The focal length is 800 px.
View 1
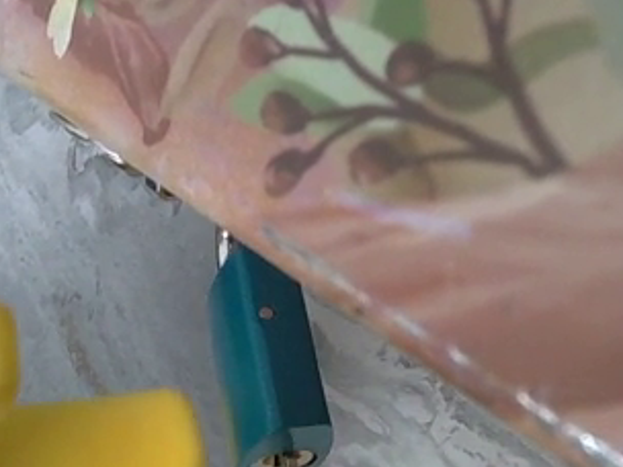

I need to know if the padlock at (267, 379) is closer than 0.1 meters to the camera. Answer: yes
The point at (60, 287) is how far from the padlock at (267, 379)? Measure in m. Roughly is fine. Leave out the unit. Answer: 0.24
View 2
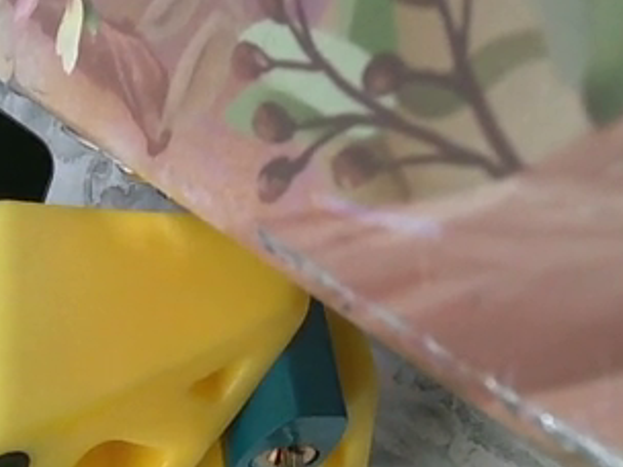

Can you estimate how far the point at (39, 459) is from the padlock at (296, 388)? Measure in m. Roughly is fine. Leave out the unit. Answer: 0.03
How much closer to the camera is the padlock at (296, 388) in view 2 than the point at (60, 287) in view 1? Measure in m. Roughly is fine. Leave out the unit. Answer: 0.22
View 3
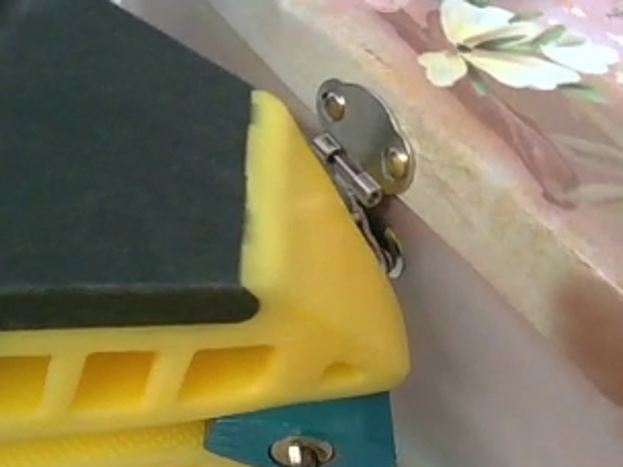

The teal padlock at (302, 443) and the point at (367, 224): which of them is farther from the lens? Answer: point at (367, 224)
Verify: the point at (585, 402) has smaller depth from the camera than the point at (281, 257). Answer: no
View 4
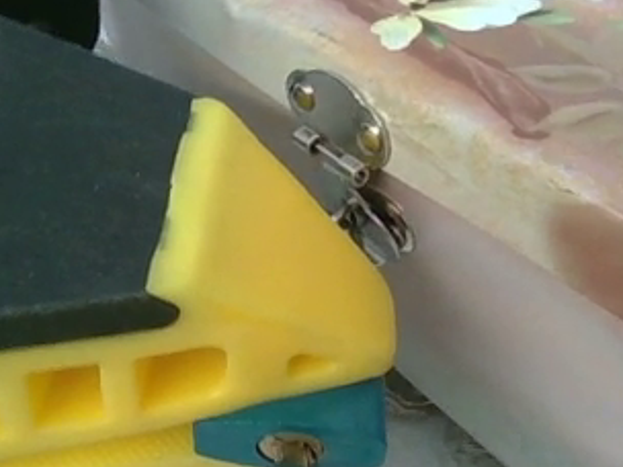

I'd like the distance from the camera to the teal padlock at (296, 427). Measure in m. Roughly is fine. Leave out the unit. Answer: 0.10
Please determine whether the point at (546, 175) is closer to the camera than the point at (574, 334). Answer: yes
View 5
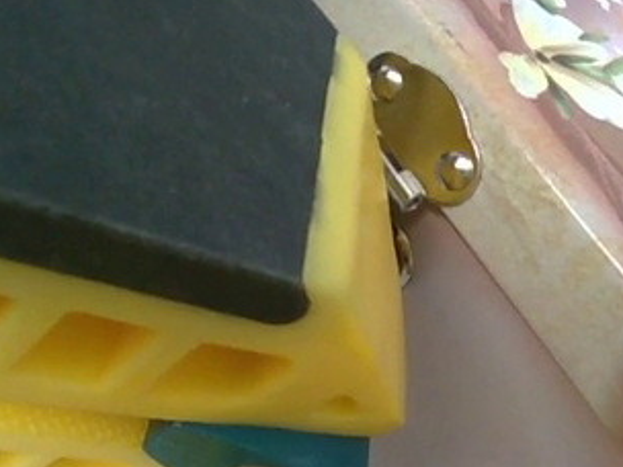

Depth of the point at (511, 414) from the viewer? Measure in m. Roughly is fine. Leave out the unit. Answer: 0.11
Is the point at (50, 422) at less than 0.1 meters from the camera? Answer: yes
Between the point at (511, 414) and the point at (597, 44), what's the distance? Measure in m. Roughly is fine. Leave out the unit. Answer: 0.06
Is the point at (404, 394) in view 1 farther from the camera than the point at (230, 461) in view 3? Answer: yes
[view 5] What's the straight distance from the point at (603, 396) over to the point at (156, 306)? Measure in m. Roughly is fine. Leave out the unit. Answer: 0.06
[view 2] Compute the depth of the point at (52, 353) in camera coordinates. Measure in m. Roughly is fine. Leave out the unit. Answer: 0.08
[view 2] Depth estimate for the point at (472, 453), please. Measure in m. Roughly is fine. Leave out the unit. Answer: 0.15
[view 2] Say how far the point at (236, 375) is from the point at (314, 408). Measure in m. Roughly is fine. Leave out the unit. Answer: 0.01
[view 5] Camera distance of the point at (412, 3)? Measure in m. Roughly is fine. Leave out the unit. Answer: 0.11
